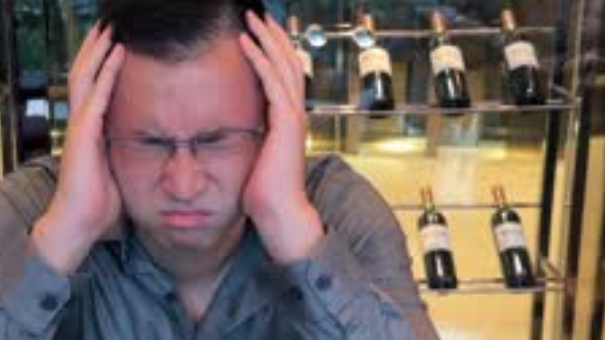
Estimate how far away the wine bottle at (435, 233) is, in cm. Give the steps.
Endpoints: (426, 186), (444, 291)
True size: about 26.1 cm
Apparent size = sqrt((444 - 426)^2 + (291 - 186)^2) = 107 px
Focal length: about 1110 px
Distance from the camera = focal length * true size / apparent size = 1110 * 26.1 / 107 = 270.8 cm
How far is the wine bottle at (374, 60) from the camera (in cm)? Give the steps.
Endpoints: (367, 11), (377, 111)
True size: about 24.2 cm
Apparent size = sqrt((377 - 367)^2 + (111 - 11)^2) = 100 px
Distance from the camera = focal length * true size / apparent size = 1110 * 24.2 / 100 = 268.6 cm
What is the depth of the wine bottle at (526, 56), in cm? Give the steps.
Endpoints: (509, 8), (527, 105)
True size: about 23.7 cm
Apparent size = sqrt((527 - 509)^2 + (105 - 8)^2) = 99 px
Distance from the camera = focal length * true size / apparent size = 1110 * 23.7 / 99 = 265.7 cm
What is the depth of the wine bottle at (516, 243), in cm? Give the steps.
Endpoints: (496, 185), (522, 288)
True size: about 26.5 cm
Apparent size = sqrt((522 - 496)^2 + (288 - 185)^2) = 106 px
Distance from the camera = focal length * true size / apparent size = 1110 * 26.5 / 106 = 277.5 cm
